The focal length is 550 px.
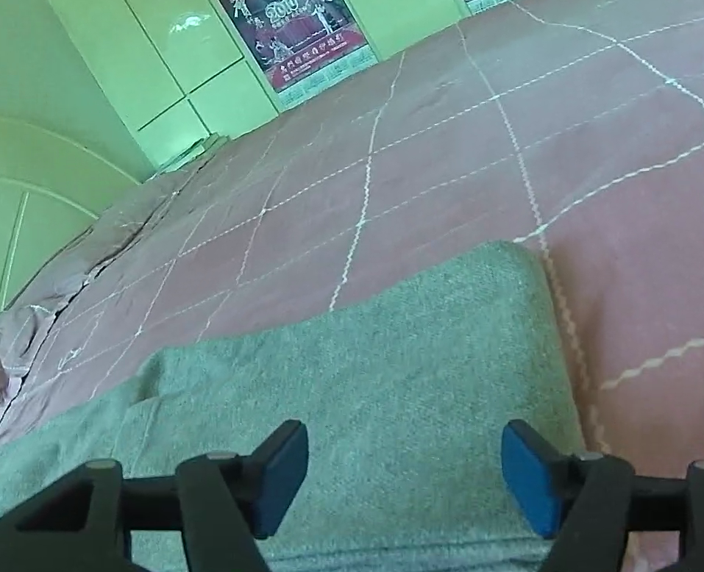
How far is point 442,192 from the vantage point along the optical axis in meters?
0.45

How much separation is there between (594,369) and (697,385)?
4.7cm

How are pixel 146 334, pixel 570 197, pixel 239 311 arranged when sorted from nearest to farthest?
pixel 570 197
pixel 239 311
pixel 146 334

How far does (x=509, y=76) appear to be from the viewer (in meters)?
0.63

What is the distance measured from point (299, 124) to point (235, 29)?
100.7 cm

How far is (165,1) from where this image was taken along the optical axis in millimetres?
1849

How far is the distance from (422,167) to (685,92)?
258 mm

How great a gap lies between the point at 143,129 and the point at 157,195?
0.90 meters

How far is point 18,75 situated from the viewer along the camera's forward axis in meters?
1.59

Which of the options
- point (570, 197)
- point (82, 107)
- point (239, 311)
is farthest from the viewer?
point (82, 107)

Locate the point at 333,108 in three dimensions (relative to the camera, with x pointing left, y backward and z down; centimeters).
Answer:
(4.4, -112.3, -37.3)

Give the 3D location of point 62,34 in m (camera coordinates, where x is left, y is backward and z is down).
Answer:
(1.215, -1.874, -1.027)

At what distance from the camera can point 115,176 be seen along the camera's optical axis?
6.297 feet

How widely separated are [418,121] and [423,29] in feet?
4.62

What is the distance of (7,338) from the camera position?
0.91 meters

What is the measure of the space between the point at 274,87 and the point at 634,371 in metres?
2.05

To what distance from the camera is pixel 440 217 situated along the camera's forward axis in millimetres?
417

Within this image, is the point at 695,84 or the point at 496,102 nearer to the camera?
the point at 695,84

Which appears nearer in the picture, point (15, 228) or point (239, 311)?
point (239, 311)

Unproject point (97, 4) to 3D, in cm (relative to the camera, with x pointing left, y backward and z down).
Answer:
(105.1, -184.4, -112.5)

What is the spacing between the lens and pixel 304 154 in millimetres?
841

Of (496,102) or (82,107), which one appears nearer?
(496,102)

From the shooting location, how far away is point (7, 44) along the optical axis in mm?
1559
